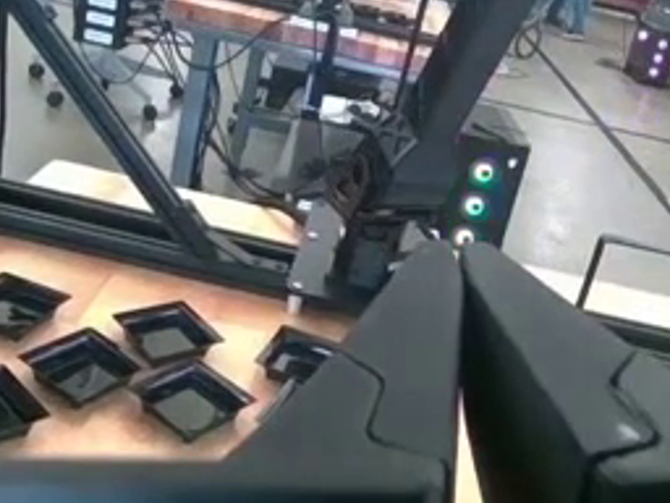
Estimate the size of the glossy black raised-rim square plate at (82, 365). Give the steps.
True size ~ 5.7 cm
Edges: (43, 384), (121, 348)
Size in the image = sqrt((121 - 43)**2 + (384 - 348)**2) = 86 px
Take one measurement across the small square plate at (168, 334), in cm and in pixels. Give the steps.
True size ~ 5.8 cm
Edges: (128, 341), (208, 325)
Size in the image = sqrt((208 - 128)**2 + (341 - 325)**2) = 82 px
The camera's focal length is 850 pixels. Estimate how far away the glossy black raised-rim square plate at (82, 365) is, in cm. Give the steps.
Depth = focal length * true size / size in the image = 850 * 5.7 / 86 = 56.3 cm
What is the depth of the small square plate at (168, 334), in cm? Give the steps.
Depth = focal length * true size / size in the image = 850 * 5.8 / 82 = 60.1 cm
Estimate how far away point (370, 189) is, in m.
0.682
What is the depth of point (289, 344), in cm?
64.4
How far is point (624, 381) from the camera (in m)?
0.068
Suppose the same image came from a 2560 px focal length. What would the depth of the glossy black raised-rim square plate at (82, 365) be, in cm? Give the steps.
Depth = focal length * true size / size in the image = 2560 * 5.7 / 86 = 169.7 cm
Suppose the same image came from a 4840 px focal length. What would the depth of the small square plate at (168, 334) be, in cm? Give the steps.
Depth = focal length * true size / size in the image = 4840 * 5.8 / 82 = 342.3 cm
